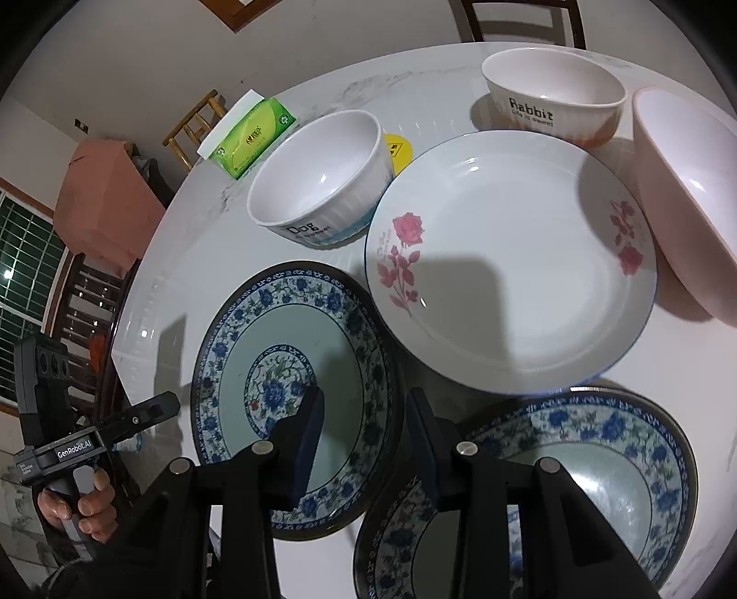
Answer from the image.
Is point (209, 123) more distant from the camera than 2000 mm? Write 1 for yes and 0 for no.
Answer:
0
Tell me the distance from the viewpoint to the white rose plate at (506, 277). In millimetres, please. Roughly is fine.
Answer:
149 mm
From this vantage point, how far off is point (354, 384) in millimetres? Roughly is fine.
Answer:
163 mm
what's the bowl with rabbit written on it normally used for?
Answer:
it's normally for holding food like rice or soup.
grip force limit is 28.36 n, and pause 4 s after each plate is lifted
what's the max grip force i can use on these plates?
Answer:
28.36 n
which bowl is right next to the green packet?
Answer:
the one that says dog
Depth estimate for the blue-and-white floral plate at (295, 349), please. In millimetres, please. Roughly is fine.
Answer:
195 mm
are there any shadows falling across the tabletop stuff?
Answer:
yeah, there are clear dark shadows on the plates and the table.
